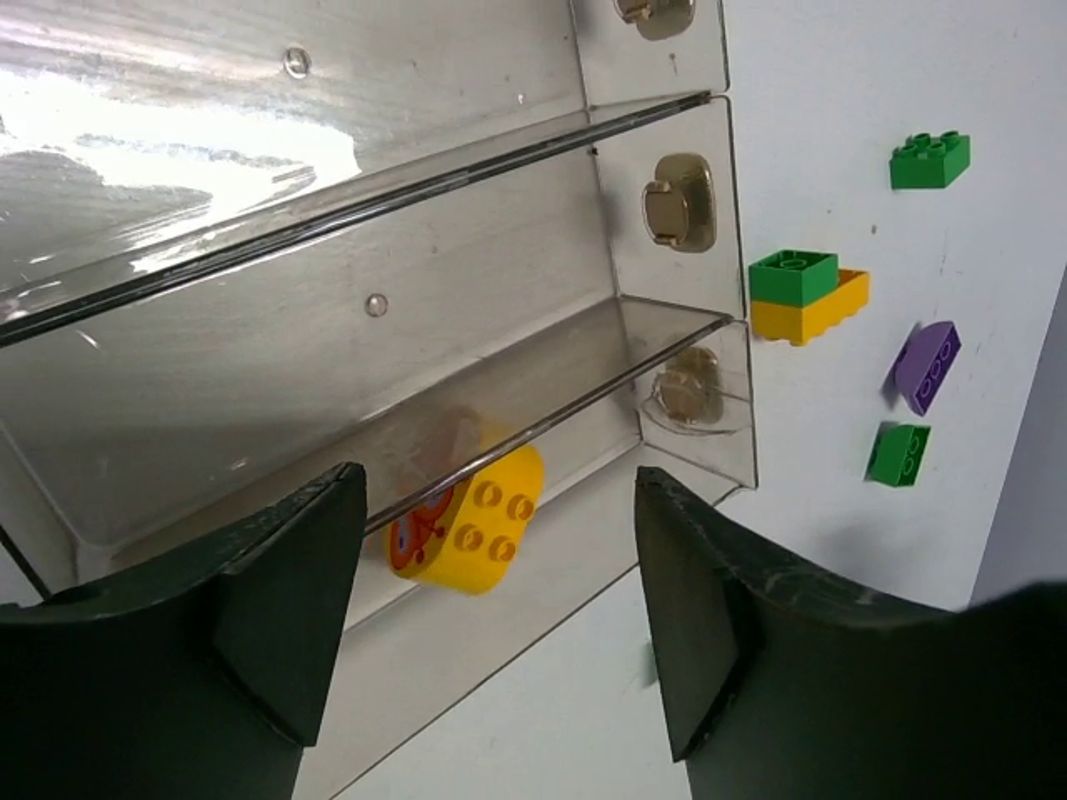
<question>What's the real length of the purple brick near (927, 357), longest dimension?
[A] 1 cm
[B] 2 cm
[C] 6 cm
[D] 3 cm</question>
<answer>[C] 6 cm</answer>
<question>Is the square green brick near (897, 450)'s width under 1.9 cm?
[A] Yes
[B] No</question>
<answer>[B] No</answer>
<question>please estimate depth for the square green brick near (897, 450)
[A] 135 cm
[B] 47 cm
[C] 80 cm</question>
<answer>[B] 47 cm</answer>
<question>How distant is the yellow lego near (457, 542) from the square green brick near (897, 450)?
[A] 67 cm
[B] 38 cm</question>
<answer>[B] 38 cm</answer>
